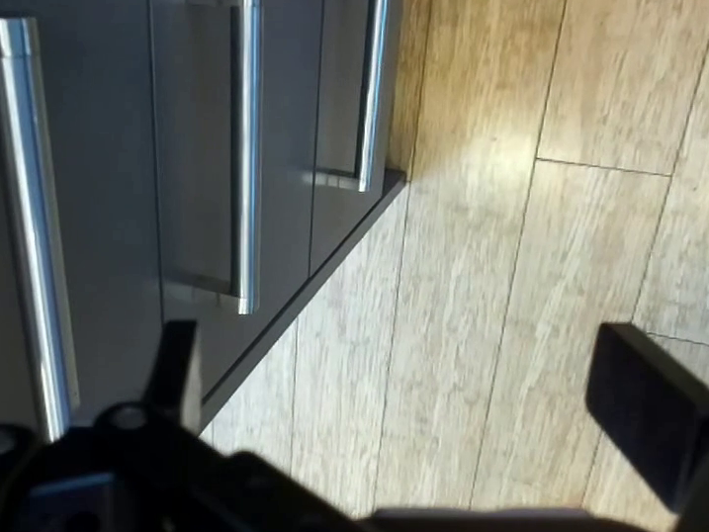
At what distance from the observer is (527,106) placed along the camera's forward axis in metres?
0.830

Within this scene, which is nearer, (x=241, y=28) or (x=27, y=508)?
(x=27, y=508)

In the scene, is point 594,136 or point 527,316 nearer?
point 594,136

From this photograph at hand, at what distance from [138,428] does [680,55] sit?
0.787 meters

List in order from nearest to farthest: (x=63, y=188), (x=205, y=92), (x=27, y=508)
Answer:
(x=27, y=508)
(x=63, y=188)
(x=205, y=92)

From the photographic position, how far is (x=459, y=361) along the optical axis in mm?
973

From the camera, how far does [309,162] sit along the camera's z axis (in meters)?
0.548

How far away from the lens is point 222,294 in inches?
15.63

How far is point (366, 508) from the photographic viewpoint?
112.1 cm

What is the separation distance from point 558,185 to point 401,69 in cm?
21.9

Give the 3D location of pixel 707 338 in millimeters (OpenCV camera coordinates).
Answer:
(389, 82, 872)

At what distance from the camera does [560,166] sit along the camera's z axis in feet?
2.771

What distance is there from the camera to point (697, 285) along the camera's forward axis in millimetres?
853

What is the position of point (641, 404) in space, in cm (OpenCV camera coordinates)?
(5.4, 2.7, 14.8)

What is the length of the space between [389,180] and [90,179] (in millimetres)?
591

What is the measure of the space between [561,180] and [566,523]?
788 millimetres

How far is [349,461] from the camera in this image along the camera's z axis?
109.7 centimetres

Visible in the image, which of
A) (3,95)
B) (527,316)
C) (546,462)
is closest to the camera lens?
(3,95)

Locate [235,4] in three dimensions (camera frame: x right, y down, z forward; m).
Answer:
(-0.055, -0.120, 0.329)

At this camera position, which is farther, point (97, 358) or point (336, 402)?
point (336, 402)

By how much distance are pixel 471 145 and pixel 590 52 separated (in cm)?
15.4

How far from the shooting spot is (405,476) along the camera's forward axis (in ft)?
3.524

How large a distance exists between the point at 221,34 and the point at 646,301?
661mm
